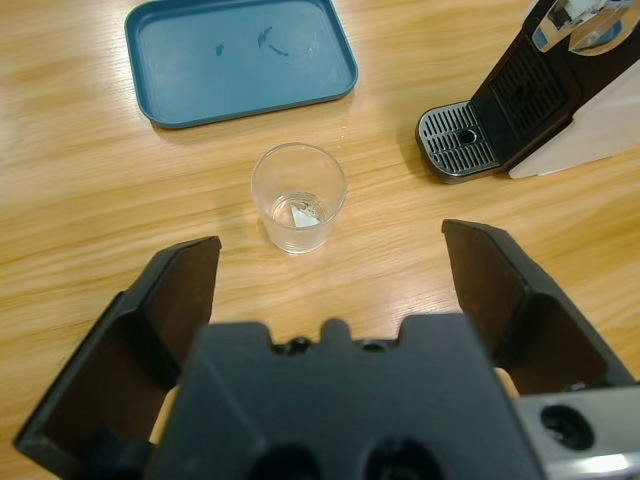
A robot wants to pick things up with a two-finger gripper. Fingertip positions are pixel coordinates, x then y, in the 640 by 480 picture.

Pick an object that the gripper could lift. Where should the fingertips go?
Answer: [[244, 194], [351, 202]]

